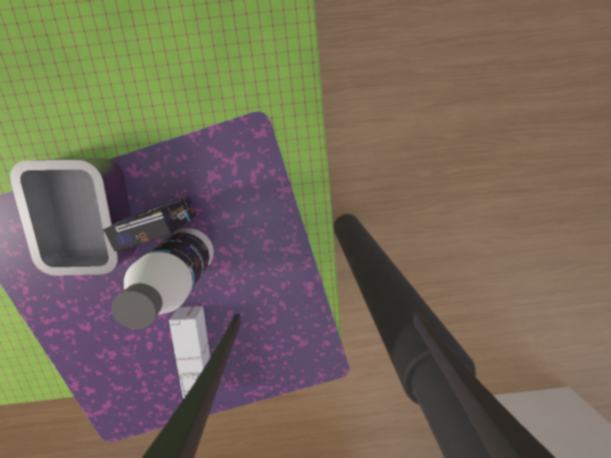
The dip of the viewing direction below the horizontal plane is 74°.
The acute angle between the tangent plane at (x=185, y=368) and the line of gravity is 90°.
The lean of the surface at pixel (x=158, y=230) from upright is 90°.
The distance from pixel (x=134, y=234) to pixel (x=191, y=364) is 17.1 centimetres.
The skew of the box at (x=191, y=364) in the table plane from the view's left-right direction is 88°.
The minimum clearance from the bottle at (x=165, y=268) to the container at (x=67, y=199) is 3.1 centimetres.
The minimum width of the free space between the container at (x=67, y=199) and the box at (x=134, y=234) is 1.3 centimetres.
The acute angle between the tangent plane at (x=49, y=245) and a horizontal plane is 90°.
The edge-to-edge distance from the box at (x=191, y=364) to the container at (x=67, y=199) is 7.6 centimetres.
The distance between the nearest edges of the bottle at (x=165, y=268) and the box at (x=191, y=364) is 4.2 centimetres.
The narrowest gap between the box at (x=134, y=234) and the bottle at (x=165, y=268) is 1.0 centimetres.
